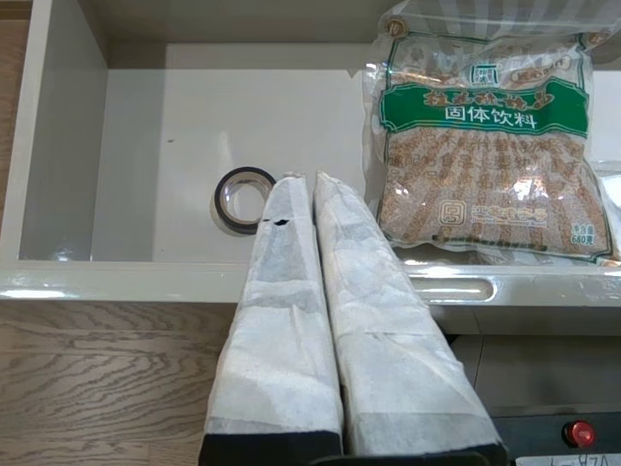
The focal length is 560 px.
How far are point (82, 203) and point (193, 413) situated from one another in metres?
0.476

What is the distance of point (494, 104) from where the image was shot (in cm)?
54.3

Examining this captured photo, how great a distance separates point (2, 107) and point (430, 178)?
83.1cm

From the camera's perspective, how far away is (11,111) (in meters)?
0.964

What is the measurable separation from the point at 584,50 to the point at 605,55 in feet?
0.169

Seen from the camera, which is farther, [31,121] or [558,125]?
[558,125]

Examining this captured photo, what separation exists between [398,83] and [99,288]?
0.371 m

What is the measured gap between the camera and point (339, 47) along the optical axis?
0.591 metres

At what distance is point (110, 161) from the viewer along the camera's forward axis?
55.5 cm

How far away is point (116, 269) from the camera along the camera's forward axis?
324 millimetres

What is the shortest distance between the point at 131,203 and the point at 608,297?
41.1cm

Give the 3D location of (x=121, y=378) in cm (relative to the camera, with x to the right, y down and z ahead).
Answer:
(-30.4, 23.1, 87.7)

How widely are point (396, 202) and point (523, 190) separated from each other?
10.6 centimetres

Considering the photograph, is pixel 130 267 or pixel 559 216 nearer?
pixel 130 267

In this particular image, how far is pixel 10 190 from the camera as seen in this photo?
15.20 inches

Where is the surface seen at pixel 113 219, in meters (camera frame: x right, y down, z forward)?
(-0.197, -0.014, 0.540)

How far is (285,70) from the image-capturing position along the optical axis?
1.919 feet

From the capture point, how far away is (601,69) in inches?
23.81

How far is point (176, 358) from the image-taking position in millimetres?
889

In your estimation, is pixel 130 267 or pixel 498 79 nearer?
pixel 130 267

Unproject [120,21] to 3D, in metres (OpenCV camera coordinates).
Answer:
(-0.194, -0.214, 0.547)
